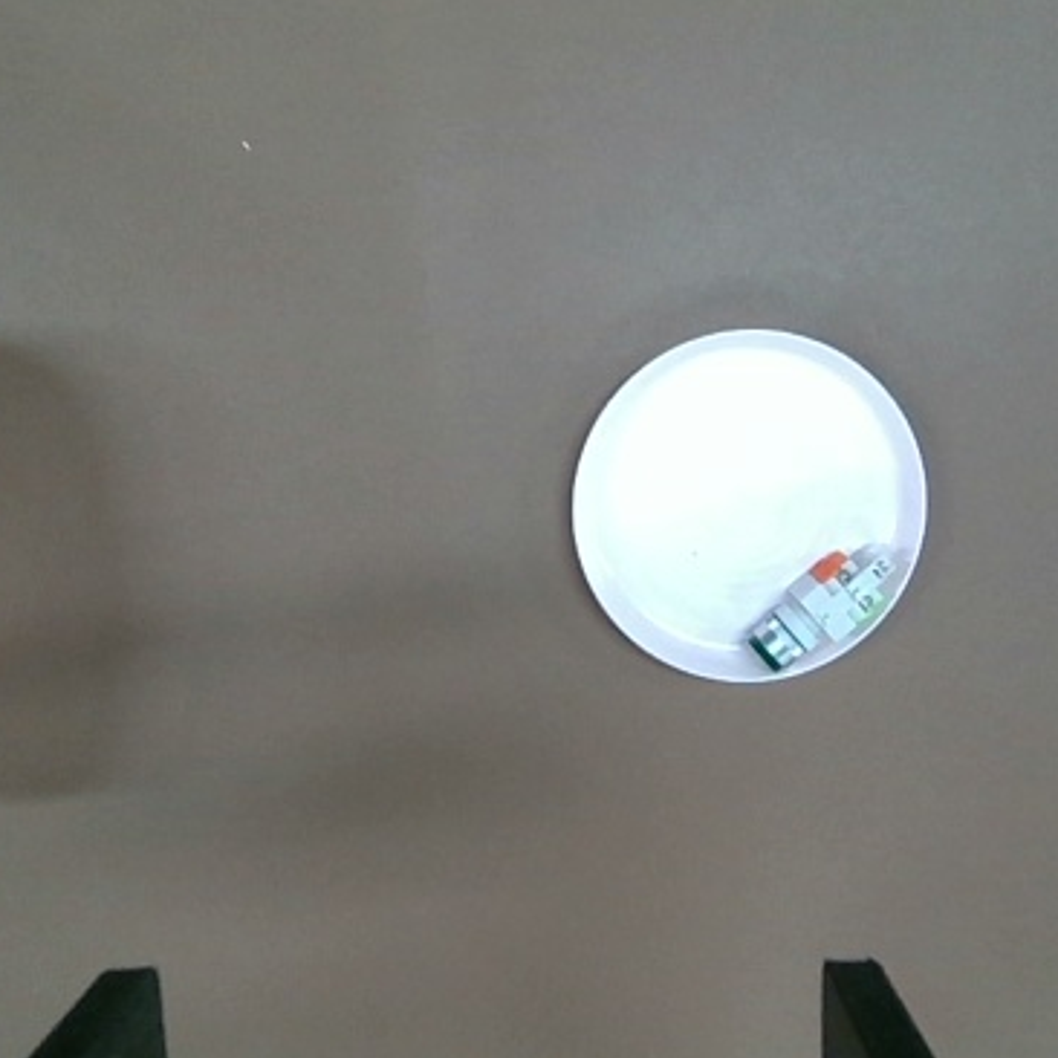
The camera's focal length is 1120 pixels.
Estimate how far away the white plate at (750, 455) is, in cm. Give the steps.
True size: about 18.4 cm
Edges: (750, 330), (750, 680)
Size in the image = 680 - 330 = 350 px
Depth = focal length * true size / size in the image = 1120 * 18.4 / 350 = 58.9 cm
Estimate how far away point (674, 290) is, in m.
0.585
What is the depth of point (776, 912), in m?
0.637
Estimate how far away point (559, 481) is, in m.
0.601
